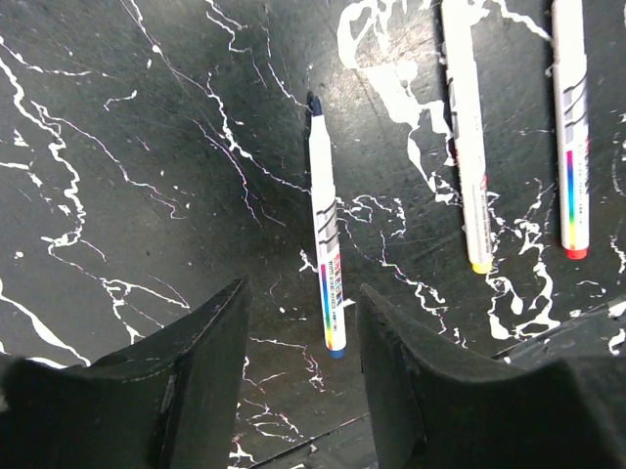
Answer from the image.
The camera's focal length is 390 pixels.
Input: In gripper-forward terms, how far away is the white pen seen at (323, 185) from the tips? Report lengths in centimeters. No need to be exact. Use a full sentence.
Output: The white pen seen at (323, 185) lies ahead of the gripper tips, along the gripper axis, by 3 centimeters.
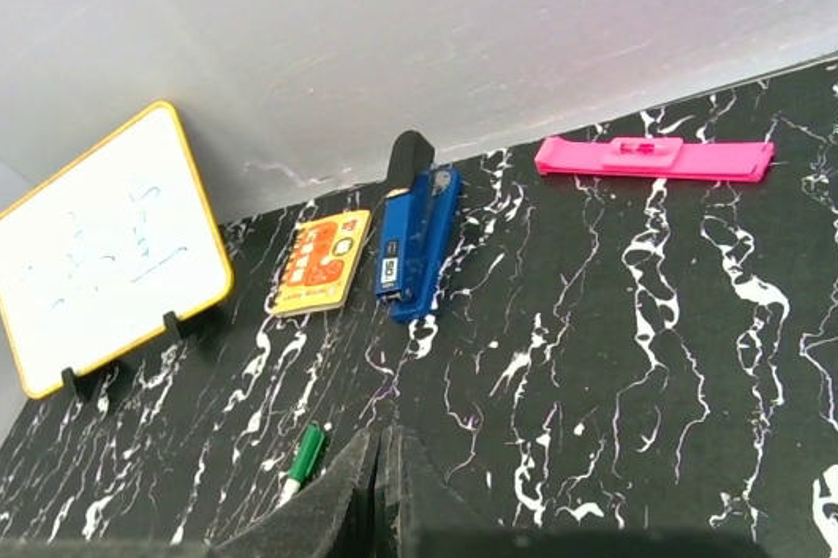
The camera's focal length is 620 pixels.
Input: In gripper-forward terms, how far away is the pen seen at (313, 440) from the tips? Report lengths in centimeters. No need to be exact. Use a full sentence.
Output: The pen seen at (313, 440) lies ahead of the gripper tips, along the gripper axis, by 16 centimeters.
